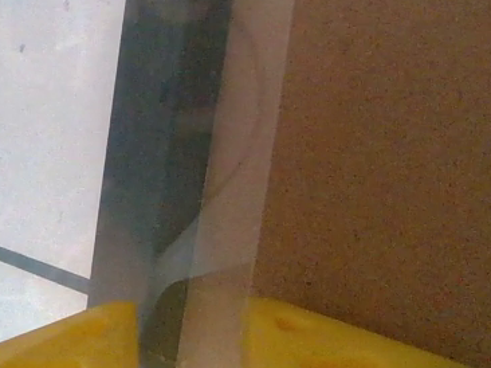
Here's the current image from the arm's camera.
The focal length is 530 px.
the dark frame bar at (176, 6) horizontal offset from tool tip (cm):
0.2 to the left
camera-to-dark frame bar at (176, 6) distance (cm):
11.0
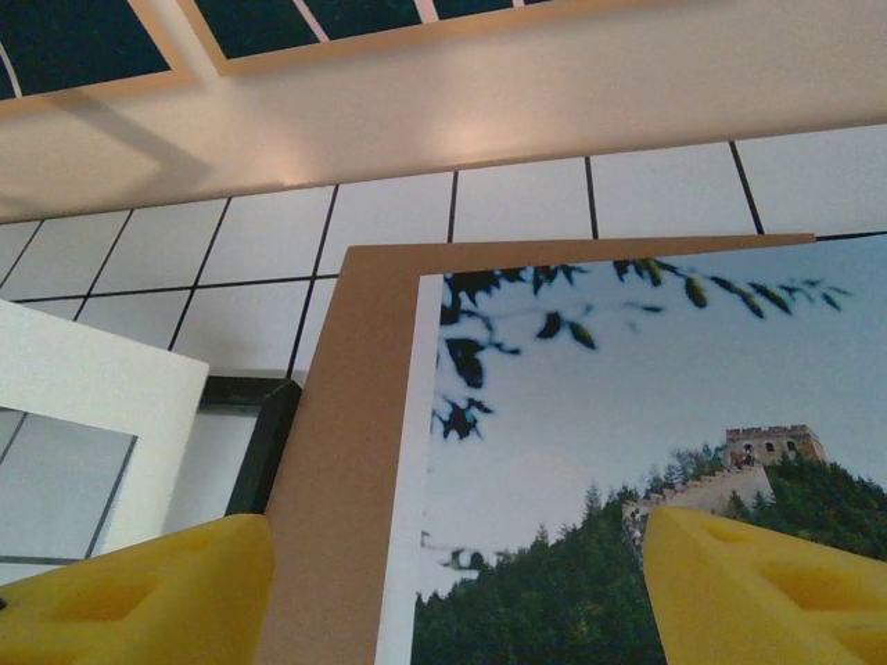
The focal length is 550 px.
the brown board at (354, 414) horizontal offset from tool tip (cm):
5.6 to the left
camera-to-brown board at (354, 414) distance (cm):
32.8
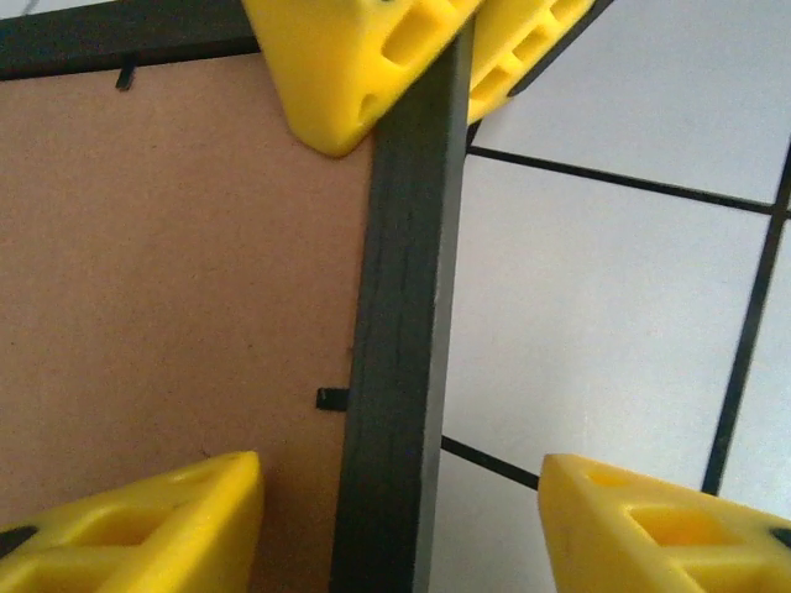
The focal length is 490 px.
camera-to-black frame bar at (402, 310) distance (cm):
8.8
